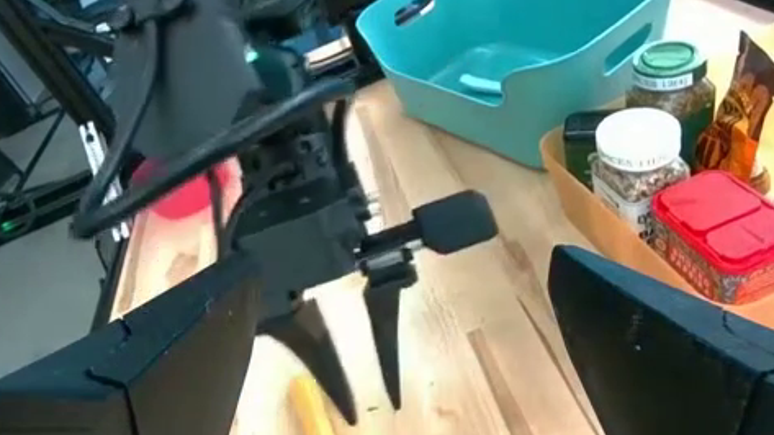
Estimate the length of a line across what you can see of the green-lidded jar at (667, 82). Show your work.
True size: about 6.7 cm
Edges: (637, 54), (710, 122)
Apparent size = sqrt((710 - 637)^2 + (122 - 54)^2) = 100 px
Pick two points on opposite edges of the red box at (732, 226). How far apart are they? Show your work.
True size: about 5.8 cm
Edges: (692, 285), (756, 193)
Apparent size = sqrt((756 - 692)^2 + (285 - 193)^2) = 112 px
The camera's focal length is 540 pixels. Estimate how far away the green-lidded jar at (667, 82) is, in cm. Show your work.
Depth = focal length * true size / apparent size = 540 * 6.7 / 100 = 36.2 cm
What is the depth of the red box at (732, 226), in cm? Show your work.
Depth = focal length * true size / apparent size = 540 * 5.8 / 112 = 28.0 cm
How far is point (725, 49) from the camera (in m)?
0.502
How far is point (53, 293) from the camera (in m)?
2.179
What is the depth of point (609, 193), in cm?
33.0
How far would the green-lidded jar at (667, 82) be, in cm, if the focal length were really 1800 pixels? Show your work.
Depth = focal length * true size / apparent size = 1800 * 6.7 / 100 = 120.6 cm
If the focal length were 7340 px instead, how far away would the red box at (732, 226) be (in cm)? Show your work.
Depth = focal length * true size / apparent size = 7340 * 5.8 / 112 = 380.1 cm
